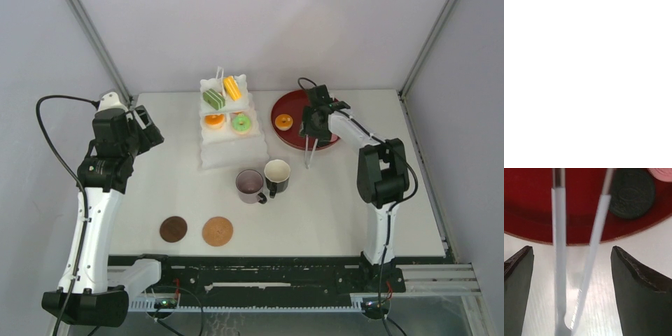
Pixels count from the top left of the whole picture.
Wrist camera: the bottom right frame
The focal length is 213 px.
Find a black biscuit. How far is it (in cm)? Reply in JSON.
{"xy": [631, 192], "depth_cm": 18.2}
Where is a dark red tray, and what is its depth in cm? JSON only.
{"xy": [512, 206], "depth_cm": 21.2}
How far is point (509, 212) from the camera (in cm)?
21.3
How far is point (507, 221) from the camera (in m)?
0.20
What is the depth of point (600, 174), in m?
0.19
